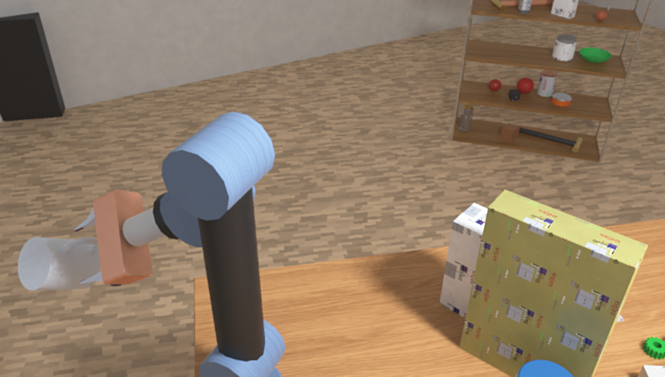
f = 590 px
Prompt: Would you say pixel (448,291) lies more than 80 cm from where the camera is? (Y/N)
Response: Y

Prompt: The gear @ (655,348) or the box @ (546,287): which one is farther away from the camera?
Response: the gear

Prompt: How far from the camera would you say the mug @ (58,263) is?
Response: roughly 87.7 cm

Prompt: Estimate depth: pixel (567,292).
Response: roughly 80.5 cm

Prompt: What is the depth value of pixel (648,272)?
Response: roughly 115.0 cm

